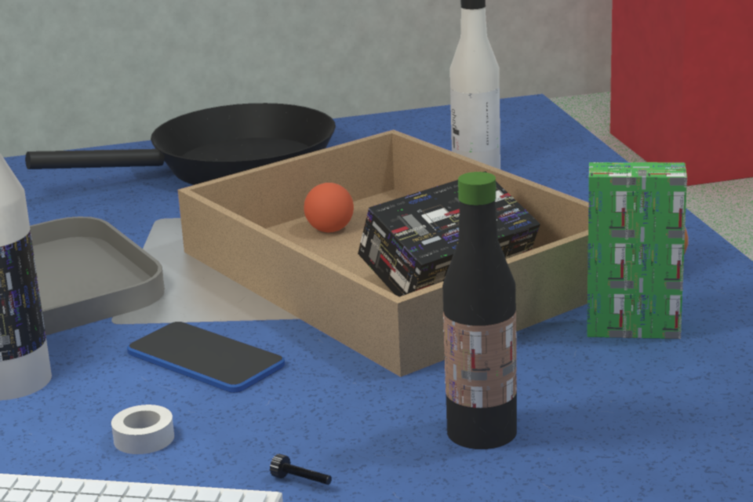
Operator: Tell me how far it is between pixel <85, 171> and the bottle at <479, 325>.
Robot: 2.9 ft
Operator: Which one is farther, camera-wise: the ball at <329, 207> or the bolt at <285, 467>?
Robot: the ball
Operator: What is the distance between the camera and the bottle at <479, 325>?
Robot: 3.9 ft
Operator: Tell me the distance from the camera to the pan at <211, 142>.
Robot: 6.6 ft
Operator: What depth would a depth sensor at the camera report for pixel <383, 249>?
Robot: 4.9 ft
